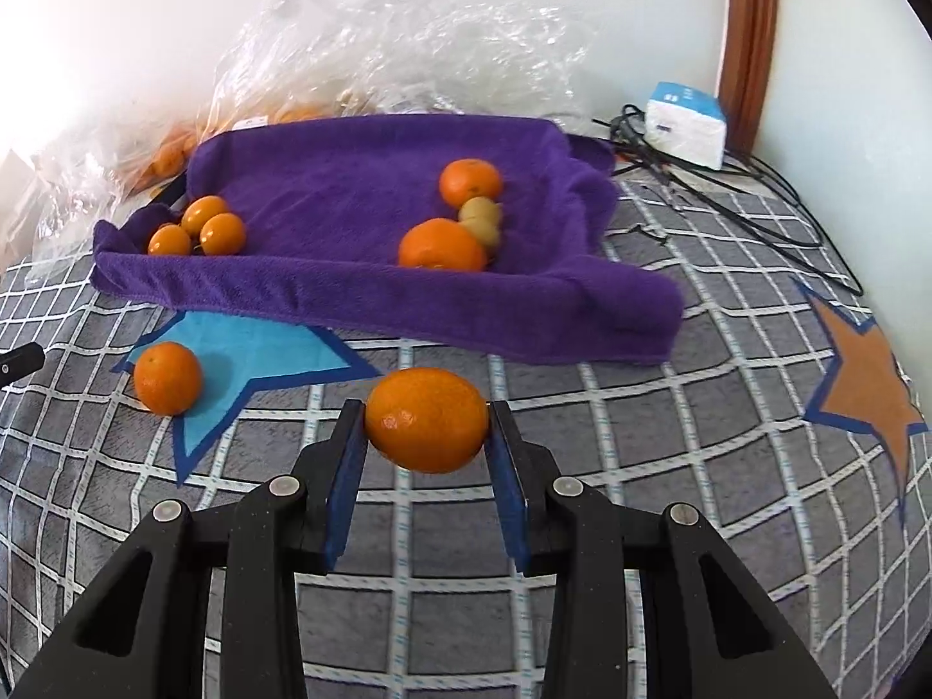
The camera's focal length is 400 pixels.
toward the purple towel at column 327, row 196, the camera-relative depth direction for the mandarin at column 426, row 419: farther
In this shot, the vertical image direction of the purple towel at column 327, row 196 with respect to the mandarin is up.
